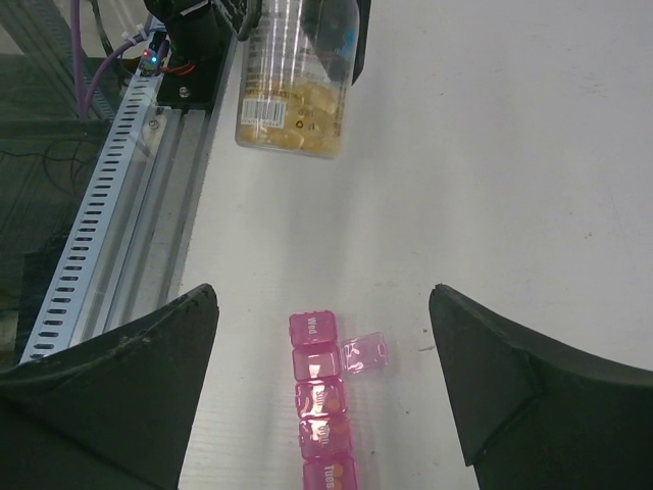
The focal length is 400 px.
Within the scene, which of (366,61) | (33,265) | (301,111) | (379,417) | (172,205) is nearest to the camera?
(301,111)

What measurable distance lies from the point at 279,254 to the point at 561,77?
17.30 inches

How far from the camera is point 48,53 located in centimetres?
89.0

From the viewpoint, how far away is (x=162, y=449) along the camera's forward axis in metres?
0.102

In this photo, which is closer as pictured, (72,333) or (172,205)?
(72,333)

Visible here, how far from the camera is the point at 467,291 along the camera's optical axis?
37.8 cm

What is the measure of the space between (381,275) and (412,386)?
4.14 inches

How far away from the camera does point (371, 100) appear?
49.1 cm

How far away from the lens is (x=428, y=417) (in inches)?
12.89

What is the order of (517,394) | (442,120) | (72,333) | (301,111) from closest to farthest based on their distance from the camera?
(517,394)
(301,111)
(72,333)
(442,120)

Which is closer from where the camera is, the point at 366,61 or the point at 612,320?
the point at 612,320

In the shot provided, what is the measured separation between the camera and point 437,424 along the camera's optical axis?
325mm

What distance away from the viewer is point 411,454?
1.031ft

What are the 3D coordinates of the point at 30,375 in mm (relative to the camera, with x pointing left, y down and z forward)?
(52, 22, 69)

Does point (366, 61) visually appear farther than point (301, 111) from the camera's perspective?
Yes

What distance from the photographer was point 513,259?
39.2 centimetres

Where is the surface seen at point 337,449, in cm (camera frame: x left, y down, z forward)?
(-0.7, 15.1, 29.7)

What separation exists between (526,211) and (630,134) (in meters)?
0.187

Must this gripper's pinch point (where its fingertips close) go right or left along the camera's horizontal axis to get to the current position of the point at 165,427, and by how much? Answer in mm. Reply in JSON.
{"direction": "left", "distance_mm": 42}

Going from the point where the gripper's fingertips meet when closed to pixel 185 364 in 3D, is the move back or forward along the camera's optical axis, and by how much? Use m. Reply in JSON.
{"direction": "back", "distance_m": 0.032}

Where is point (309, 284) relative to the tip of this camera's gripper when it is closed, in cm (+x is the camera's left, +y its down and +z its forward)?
(1.6, 1.7, 23.1)

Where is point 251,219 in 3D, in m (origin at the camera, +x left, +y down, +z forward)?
(0.079, -0.029, 0.412)

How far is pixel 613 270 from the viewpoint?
1.273ft

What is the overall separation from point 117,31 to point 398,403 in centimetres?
79.8

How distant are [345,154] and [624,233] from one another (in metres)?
0.305

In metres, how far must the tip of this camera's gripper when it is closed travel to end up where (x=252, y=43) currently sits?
0.111

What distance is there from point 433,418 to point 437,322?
0.720 feet
